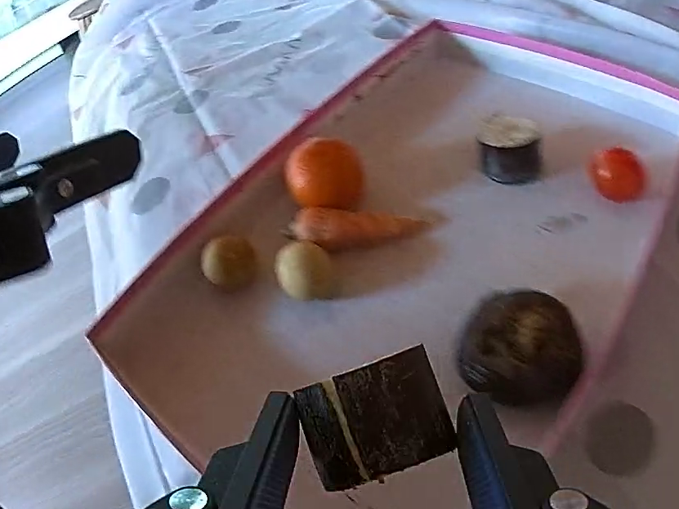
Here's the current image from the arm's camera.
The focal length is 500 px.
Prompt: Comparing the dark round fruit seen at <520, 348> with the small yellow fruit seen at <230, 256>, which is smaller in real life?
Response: small yellow fruit

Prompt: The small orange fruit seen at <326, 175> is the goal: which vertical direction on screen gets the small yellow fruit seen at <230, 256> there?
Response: up

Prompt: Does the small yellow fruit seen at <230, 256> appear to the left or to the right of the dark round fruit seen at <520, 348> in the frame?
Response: left

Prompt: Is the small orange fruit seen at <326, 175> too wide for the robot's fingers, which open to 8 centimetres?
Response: no

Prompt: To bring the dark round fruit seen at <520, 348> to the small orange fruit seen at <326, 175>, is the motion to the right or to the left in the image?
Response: left

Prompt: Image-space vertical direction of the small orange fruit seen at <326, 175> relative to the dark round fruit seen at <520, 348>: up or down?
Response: up

